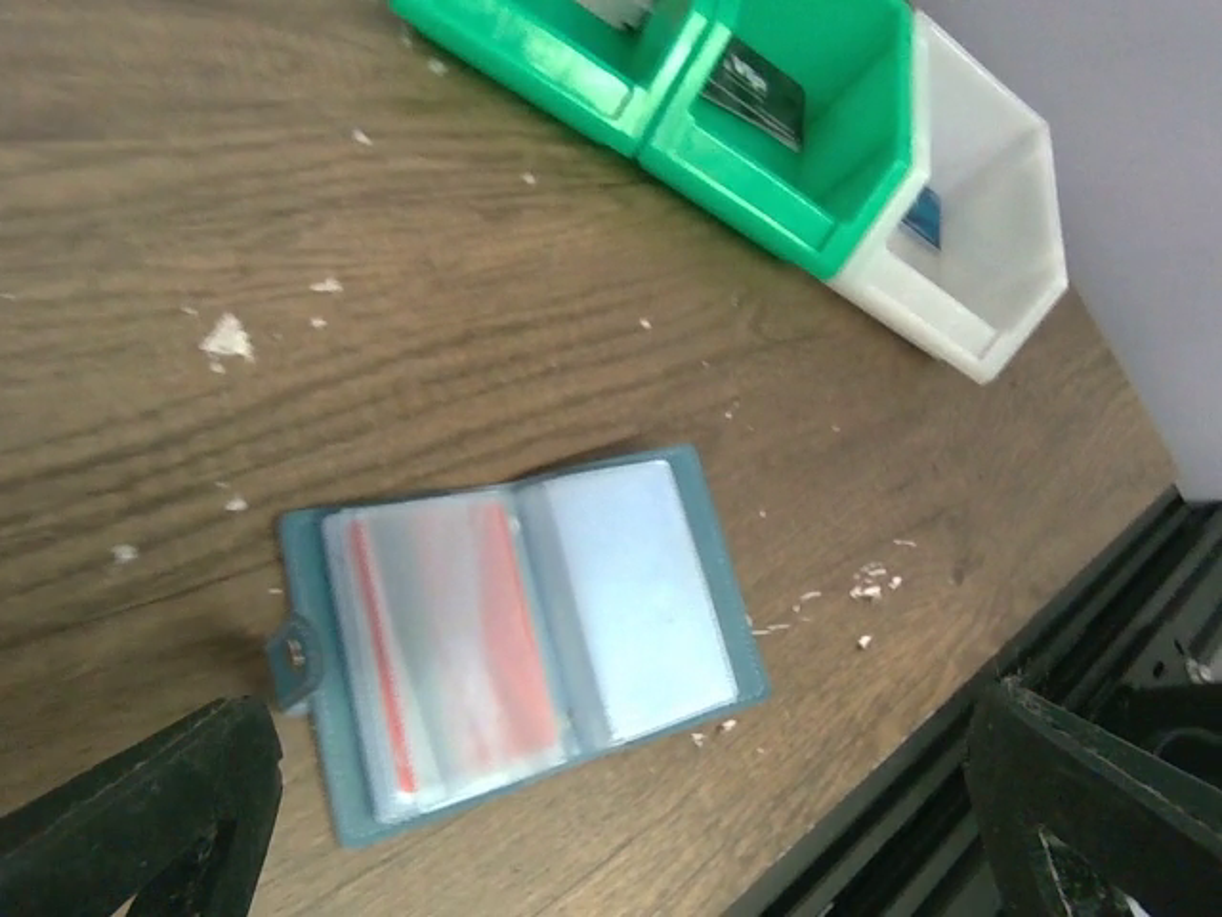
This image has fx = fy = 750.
With the green compartment bin at (x=854, y=71) as the destination, does the card holder at (x=506, y=635) travel closer to the camera or farther from the camera? farther
In this gripper camera view, is the card holder at (x=506, y=635) too wide to fit between fingers that open to 20 centimetres? Yes or no? No
Which horizontal direction does the card holder at (x=506, y=635) take toward the green compartment bin at (x=854, y=71) in this image, right or left? right
Image-space vertical direction needed to move the green compartment bin at (x=854, y=71) onto the card holder at (x=506, y=635): up or down? down
